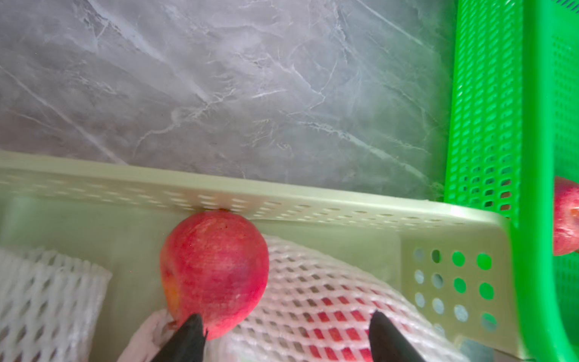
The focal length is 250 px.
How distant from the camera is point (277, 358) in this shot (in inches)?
5.65

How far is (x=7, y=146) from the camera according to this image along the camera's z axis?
158 millimetres

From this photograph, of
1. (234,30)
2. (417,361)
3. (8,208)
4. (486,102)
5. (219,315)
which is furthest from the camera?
(234,30)

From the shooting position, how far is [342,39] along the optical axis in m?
0.232

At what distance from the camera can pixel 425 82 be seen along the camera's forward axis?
0.244 meters

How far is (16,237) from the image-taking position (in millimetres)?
147

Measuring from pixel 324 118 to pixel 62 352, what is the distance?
0.664 ft

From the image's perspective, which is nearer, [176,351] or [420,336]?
[176,351]

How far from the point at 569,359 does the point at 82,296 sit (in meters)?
0.224

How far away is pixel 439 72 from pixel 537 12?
0.340ft

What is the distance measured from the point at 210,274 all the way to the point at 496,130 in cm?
19.3

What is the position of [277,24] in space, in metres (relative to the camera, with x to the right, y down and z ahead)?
(-0.010, -0.126, 0.220)

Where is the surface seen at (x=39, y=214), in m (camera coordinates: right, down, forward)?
(-0.150, 0.019, 0.151)

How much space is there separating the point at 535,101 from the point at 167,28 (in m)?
0.243

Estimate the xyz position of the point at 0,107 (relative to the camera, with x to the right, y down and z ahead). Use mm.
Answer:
(-184, -44, 161)

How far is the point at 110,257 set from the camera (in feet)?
0.515

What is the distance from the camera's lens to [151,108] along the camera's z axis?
183 millimetres

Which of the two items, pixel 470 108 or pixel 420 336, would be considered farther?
pixel 470 108

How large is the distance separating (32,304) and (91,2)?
194 millimetres

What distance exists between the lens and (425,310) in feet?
0.574

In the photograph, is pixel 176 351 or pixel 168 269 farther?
pixel 168 269

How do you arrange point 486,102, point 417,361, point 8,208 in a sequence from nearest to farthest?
point 417,361 → point 8,208 → point 486,102

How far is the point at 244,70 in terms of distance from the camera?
0.205 metres
